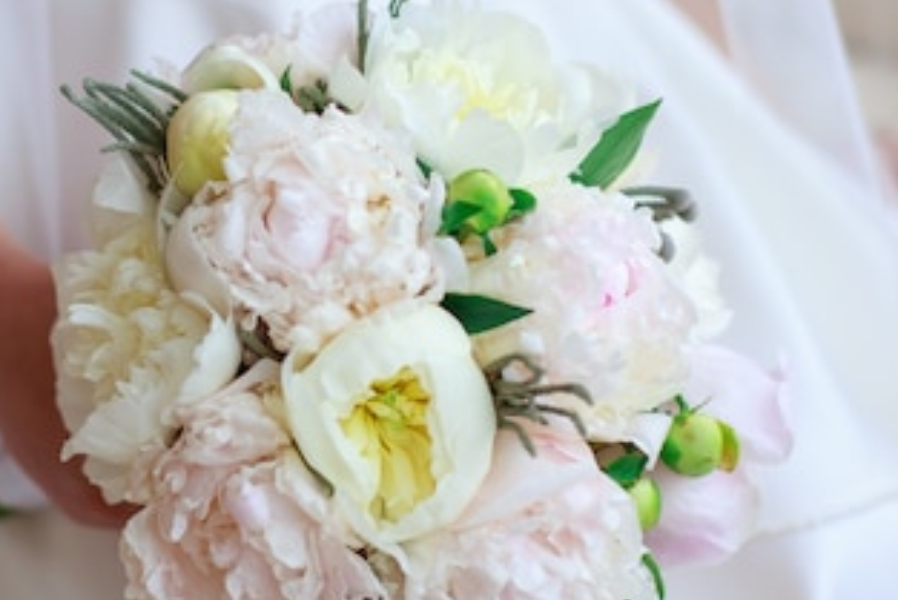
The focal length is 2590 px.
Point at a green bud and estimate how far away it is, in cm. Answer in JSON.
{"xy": [199, 139], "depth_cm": 90.2}
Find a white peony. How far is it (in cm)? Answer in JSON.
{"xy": [130, 348], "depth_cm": 90.1}
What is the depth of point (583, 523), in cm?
87.0
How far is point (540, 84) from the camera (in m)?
0.946
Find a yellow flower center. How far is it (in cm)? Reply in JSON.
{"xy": [394, 443], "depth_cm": 86.5}
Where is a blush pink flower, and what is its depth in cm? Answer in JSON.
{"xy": [242, 538], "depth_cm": 86.3}
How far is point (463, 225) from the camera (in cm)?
89.7
